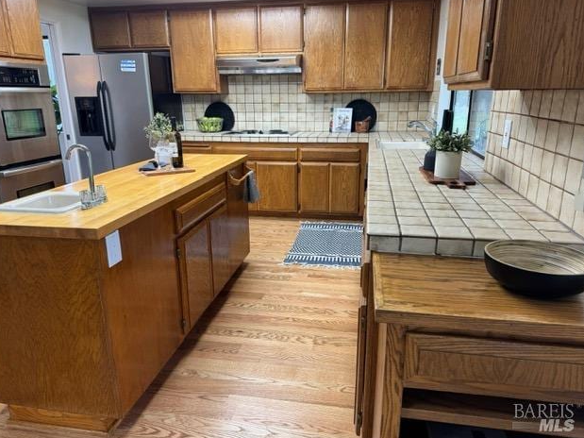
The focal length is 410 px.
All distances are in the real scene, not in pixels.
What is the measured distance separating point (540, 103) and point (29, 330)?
2.15 m

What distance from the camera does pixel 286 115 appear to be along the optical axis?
478 cm

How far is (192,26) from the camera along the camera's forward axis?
4315mm

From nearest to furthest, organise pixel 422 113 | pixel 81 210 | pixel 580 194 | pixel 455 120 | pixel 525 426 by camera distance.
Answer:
1. pixel 525 426
2. pixel 580 194
3. pixel 81 210
4. pixel 455 120
5. pixel 422 113

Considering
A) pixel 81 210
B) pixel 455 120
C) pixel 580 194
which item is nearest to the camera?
pixel 580 194

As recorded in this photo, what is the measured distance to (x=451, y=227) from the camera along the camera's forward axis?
135 centimetres

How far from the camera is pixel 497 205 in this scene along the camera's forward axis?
64.4 inches

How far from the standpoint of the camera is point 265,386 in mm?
1945

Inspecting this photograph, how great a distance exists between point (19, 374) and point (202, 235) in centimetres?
105

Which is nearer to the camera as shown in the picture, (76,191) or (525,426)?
(525,426)

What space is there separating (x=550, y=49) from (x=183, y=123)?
436cm

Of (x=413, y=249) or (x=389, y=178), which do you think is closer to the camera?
(x=413, y=249)

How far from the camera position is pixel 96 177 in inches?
91.5

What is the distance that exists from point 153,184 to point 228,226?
775 mm

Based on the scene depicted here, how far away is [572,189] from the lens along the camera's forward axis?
1341mm

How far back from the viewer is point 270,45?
4.28m

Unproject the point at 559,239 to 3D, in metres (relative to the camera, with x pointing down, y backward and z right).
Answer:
(0.06, -1.27, 0.82)

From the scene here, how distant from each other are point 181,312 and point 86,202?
0.77m

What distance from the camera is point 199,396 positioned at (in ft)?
6.17

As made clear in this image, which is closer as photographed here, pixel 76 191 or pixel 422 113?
pixel 76 191

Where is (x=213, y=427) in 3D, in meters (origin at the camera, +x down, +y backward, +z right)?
(0.86, -1.70, -0.32)

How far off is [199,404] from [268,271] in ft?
4.77

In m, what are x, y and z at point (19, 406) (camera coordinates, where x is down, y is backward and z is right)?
(0.78, -1.71, -1.13)
